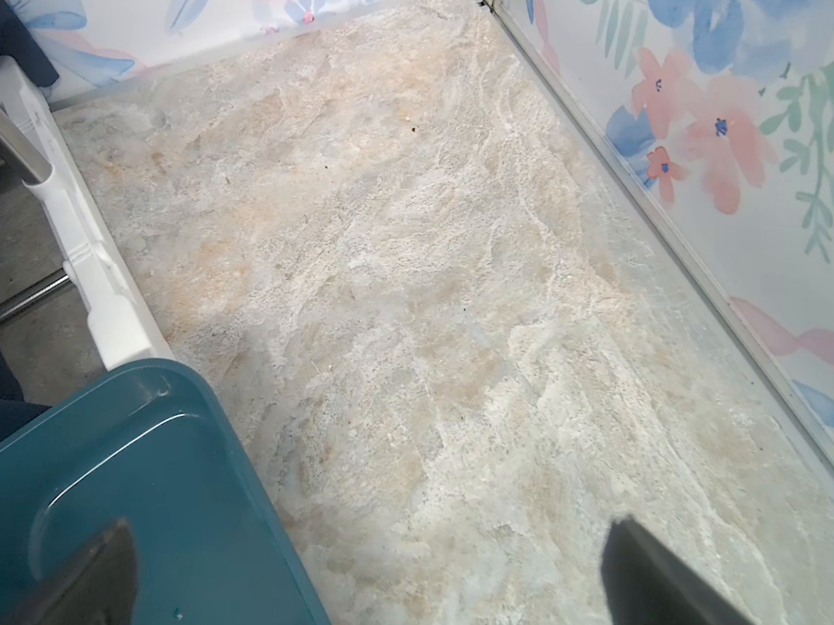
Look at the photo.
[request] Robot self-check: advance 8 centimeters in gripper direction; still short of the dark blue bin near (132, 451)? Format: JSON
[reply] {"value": true}
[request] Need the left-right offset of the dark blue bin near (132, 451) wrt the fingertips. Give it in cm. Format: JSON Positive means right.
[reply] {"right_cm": -17.2}
